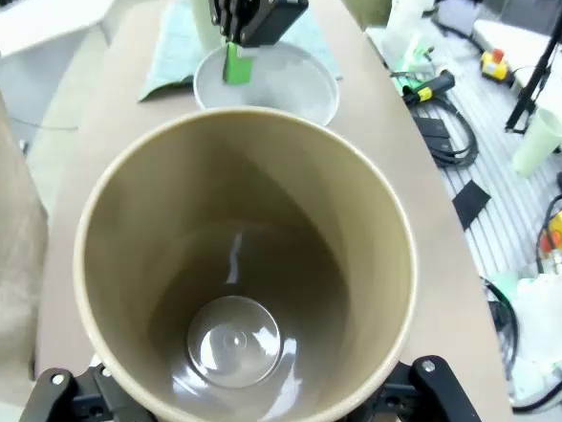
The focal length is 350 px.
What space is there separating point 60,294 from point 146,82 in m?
0.418

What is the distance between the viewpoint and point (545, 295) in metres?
0.423

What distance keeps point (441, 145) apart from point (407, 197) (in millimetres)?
312

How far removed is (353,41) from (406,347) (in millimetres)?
618

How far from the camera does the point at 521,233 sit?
0.605 metres

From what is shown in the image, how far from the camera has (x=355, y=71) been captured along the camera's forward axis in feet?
2.065

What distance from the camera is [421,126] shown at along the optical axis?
2.409ft

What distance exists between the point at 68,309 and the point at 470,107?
982mm

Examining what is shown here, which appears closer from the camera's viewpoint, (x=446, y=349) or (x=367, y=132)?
(x=446, y=349)

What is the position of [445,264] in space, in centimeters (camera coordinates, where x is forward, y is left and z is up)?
(42.2, -21.9, -7.0)

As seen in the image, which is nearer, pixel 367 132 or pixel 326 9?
pixel 367 132

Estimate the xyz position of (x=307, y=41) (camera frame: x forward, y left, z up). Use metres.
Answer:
(0.675, -0.058, 0.357)

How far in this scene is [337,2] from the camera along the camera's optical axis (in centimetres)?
80.1

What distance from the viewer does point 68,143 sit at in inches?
68.85

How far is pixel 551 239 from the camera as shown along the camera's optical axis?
53.4cm

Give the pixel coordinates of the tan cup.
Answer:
(243, 267)

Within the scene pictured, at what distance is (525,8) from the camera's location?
2.507m

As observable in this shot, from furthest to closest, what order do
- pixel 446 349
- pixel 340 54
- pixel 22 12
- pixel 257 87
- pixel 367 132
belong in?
pixel 22 12 → pixel 340 54 → pixel 367 132 → pixel 446 349 → pixel 257 87
